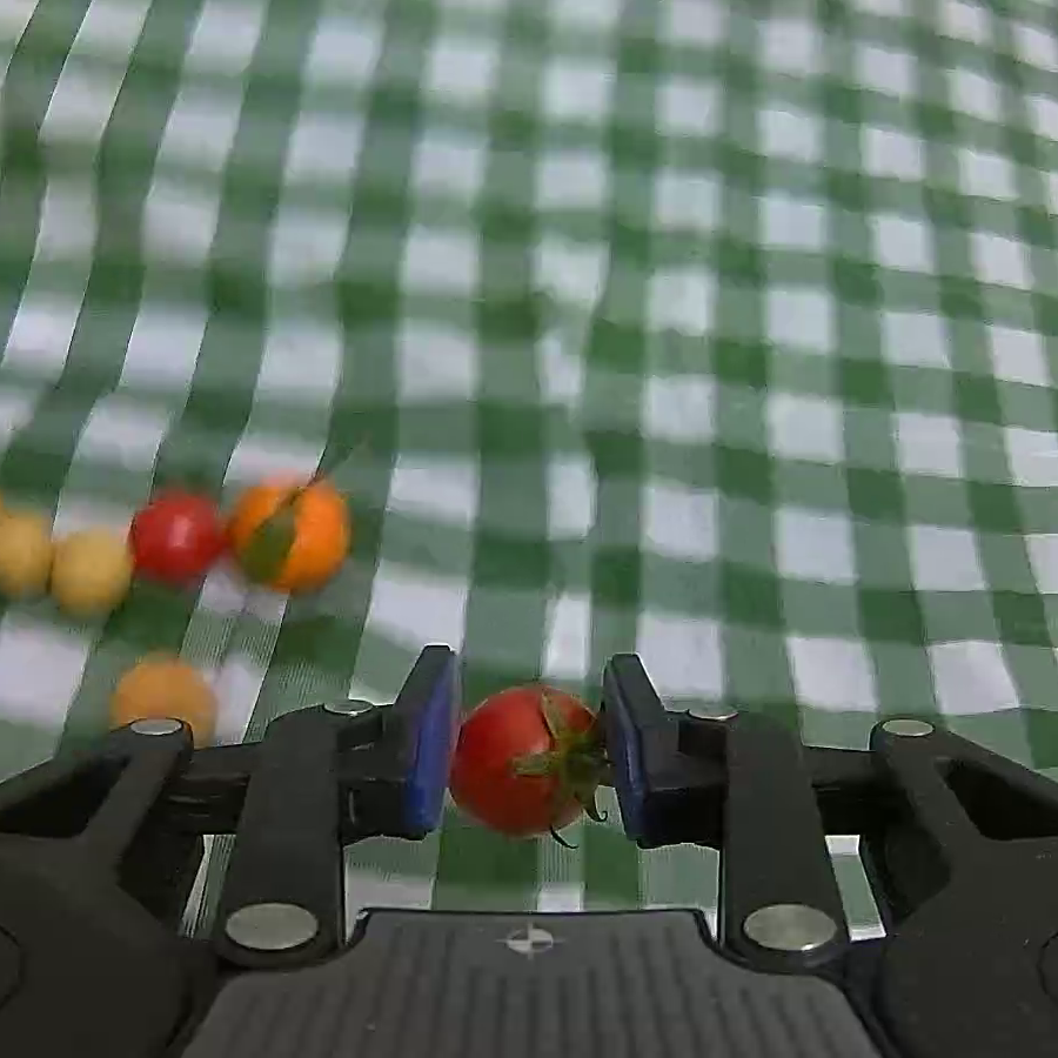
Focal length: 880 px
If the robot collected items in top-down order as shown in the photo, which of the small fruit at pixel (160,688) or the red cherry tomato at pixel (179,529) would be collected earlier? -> the red cherry tomato
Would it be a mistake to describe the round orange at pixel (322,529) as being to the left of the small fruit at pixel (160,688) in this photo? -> yes
